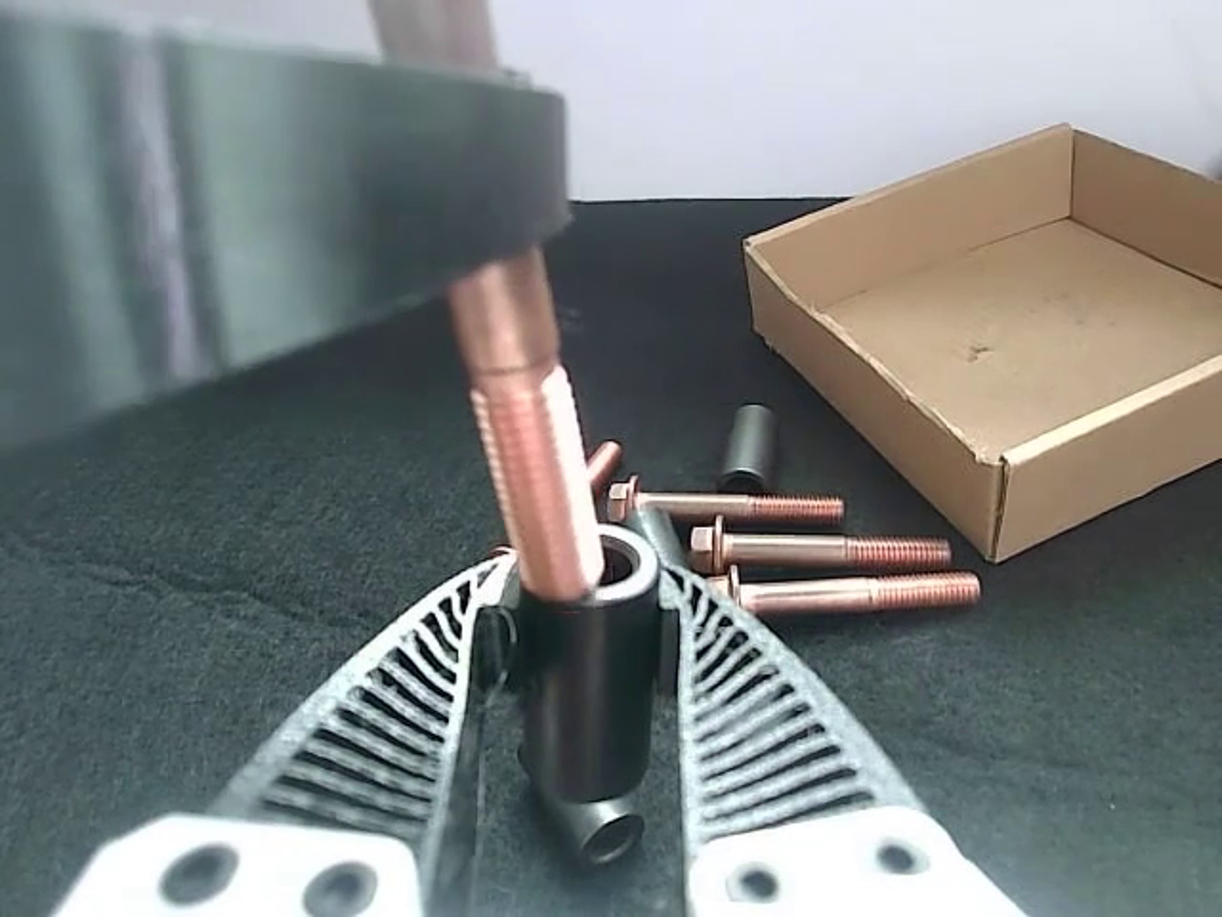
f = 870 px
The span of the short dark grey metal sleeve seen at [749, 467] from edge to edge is 1.7 cm.
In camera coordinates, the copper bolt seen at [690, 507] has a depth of 27.7 cm.
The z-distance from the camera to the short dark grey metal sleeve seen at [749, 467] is 28.7 cm.
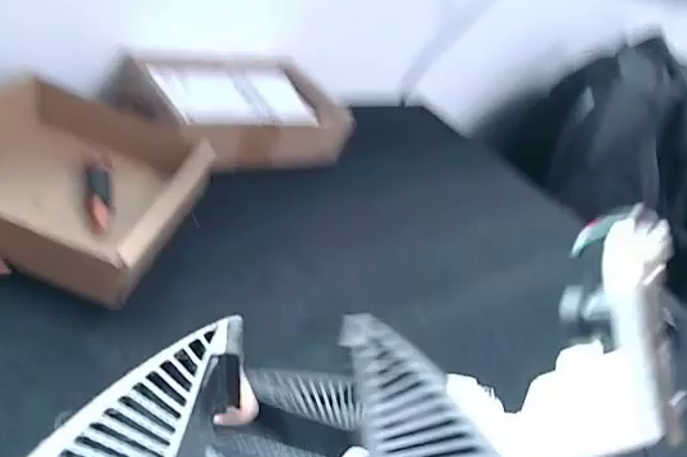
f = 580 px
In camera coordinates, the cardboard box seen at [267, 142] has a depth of 56.1 cm.
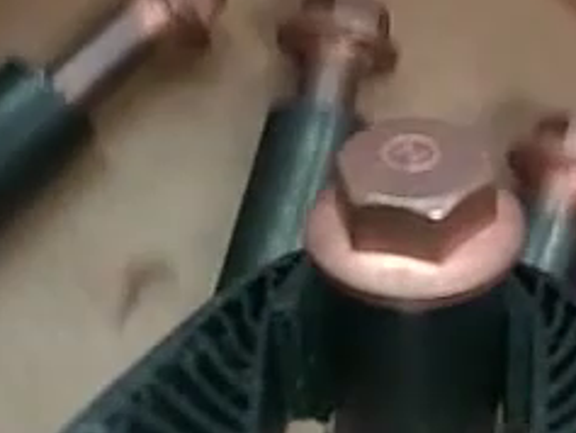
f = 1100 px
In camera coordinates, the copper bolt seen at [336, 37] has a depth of 19.2 cm.
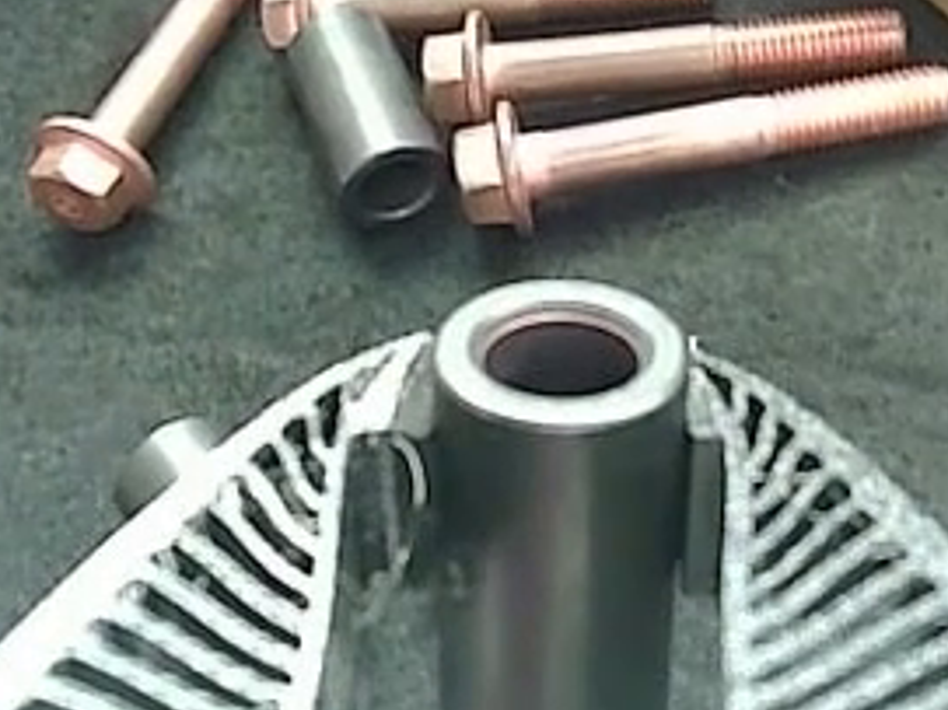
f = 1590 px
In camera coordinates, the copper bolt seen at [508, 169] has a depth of 23.9 cm.
